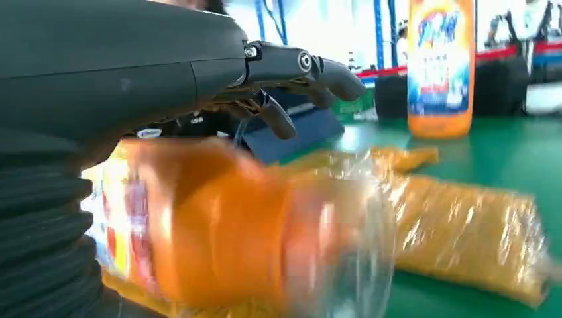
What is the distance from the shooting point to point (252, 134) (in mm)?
429

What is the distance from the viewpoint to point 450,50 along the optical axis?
0.39m

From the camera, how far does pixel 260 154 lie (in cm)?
42.1
